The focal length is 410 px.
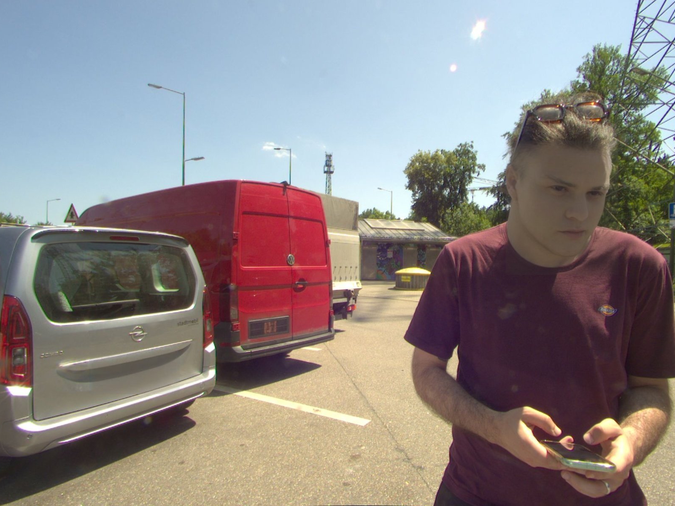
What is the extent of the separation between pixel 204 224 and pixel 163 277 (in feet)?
5.85

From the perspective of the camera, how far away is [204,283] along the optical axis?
406 centimetres

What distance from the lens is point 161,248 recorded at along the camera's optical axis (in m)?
3.71

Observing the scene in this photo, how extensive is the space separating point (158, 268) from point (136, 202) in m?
2.69

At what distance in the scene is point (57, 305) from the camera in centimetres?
306

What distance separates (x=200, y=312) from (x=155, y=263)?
891mm

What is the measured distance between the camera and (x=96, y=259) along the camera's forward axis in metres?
3.21

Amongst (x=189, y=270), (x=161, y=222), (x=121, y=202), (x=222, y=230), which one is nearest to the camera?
(x=189, y=270)

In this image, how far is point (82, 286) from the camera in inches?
122

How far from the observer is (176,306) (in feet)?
12.2

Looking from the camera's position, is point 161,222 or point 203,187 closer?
point 203,187

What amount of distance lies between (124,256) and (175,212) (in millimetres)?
2479

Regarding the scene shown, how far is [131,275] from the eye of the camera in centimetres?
344

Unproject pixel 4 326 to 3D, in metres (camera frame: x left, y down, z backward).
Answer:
(2.20, 0.46, -2.75)

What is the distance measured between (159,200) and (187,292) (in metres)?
2.65

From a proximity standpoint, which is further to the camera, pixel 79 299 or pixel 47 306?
pixel 79 299

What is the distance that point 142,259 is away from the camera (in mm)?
4185

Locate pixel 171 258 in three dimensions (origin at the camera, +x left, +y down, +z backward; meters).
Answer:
(1.59, 0.05, -3.85)

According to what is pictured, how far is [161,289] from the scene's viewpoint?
14.3ft

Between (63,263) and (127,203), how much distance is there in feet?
12.4

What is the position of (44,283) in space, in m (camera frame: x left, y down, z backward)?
(2.05, 0.21, -2.90)

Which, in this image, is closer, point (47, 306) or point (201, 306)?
point (47, 306)

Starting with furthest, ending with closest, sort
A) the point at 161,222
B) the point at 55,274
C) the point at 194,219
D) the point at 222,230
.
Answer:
the point at 161,222 > the point at 194,219 > the point at 222,230 > the point at 55,274
